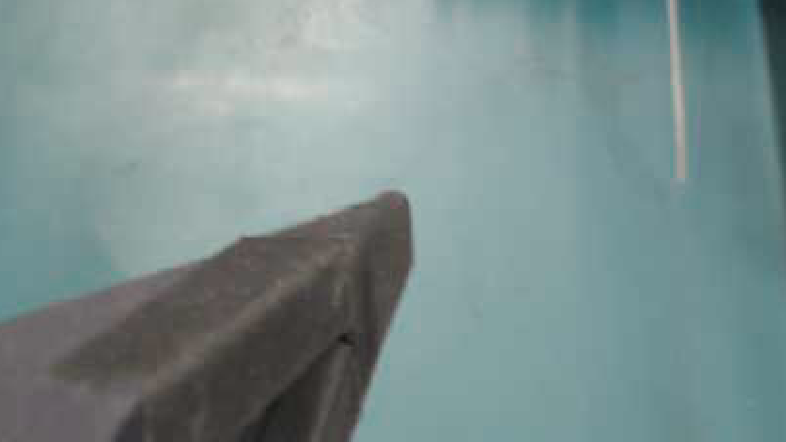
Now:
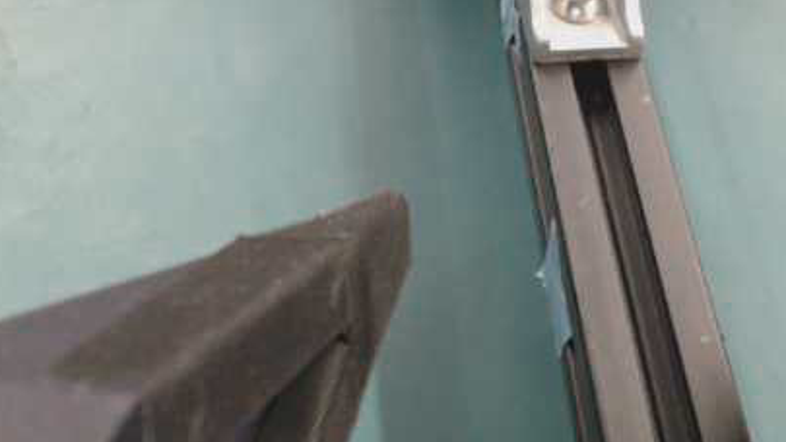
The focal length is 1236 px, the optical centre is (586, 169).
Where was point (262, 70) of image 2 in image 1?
[726, 164]
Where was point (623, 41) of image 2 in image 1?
out of view
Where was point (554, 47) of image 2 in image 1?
out of view
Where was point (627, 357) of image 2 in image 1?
out of view
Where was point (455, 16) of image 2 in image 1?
out of view
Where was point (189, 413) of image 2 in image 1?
on the gripper
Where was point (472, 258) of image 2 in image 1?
out of view
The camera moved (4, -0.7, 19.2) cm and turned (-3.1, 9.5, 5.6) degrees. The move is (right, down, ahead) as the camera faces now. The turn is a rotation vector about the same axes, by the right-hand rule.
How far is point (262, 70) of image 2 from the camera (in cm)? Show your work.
Same point in image 1: (726, 164)
Lens distortion: small
With the camera's turn undone = (726, 164) rotated by (3.1, -9.5, -5.6) degrees = (516, 94)
Parallax in x = 516 - 262 = 254 px
Pixels from centre = 516 - 586 = -70 px
Depth = (focal length * move right - pixels from centre * move ahead) / parallax = (1236 * 4 - (-70) * 19.2) / 254 = (4944 - (-1344)) / 254 = 6288 / 254 = 24.8 cm
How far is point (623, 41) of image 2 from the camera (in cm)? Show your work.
Same point in image 1: out of view, so can't triangulate
Depth by eye: about 20.7 cm
